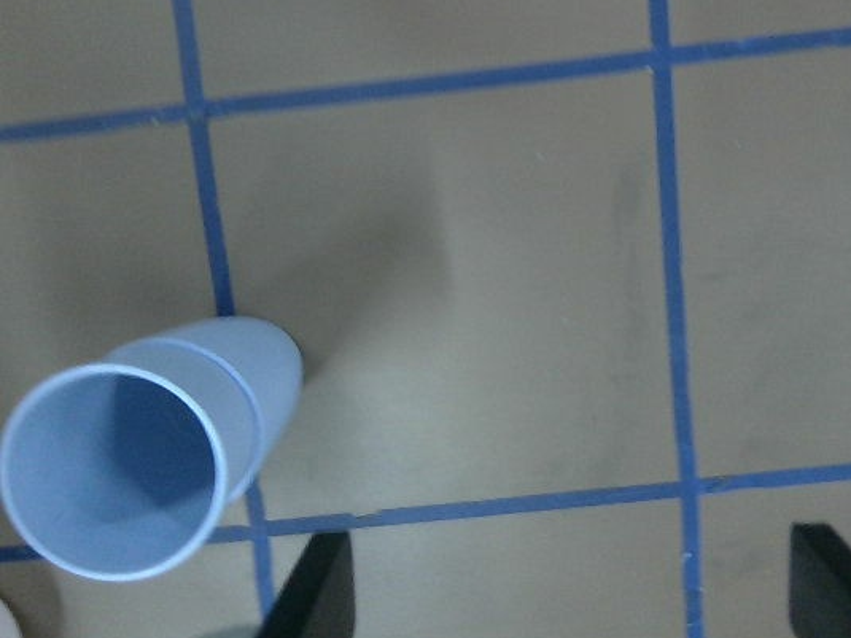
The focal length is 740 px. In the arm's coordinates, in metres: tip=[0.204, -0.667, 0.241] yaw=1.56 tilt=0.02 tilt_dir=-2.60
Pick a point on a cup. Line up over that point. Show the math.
Cup: pixel (129, 451)
Where the gripper would land: (541, 345)
Offset right in the picture ≈ -0.187 m
Offset up in the picture ≈ -0.030 m
Picture right, in the arm's axes = (cos(yaw), sin(yaw)) = (cos(1.56), sin(1.56)) = (0.011, 1.000)
Picture up, in the arm's axes = (-sin(yaw), cos(yaw)) = (-1.000, 0.011)
Move = offset right × picture right + offset up × picture up = -0.187 × (0.011, 1.000) + (-0.030) × (-1.000, 0.011) = (0.028, -0.187) m
New position = tip + move = (0.204, -0.667) + (0.028, -0.187) = (0.232, -0.854) m
Distance to move = √(0.028² + (-0.187)²) = 0.189 m
Already lined up (within 0.02 m)? 0.189 ≥ 0.02, so no
